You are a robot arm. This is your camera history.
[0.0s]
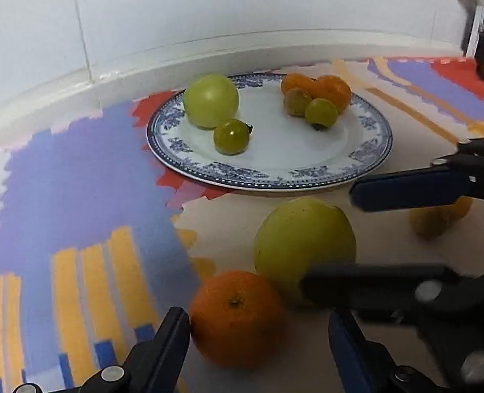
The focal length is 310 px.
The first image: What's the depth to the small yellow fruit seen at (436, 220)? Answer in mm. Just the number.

165

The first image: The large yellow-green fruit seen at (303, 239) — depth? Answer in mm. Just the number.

127

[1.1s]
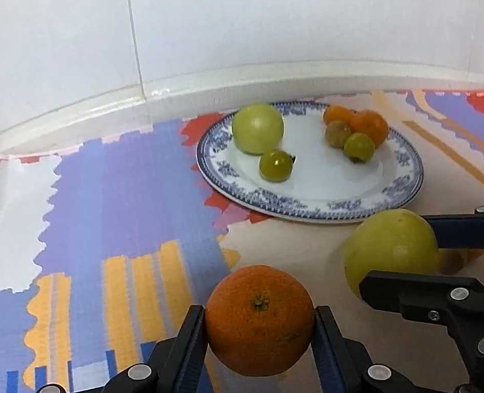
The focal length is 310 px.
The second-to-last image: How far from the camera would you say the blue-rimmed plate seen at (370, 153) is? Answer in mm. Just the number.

229

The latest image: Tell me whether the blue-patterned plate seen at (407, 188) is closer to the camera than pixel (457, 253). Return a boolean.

False

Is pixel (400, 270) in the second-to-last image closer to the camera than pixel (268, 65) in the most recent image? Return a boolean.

True

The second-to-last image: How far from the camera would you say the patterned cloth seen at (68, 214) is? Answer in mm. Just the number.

206

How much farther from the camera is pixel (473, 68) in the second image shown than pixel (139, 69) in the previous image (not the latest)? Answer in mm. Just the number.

146

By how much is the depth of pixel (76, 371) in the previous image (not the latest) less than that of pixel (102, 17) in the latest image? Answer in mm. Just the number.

156

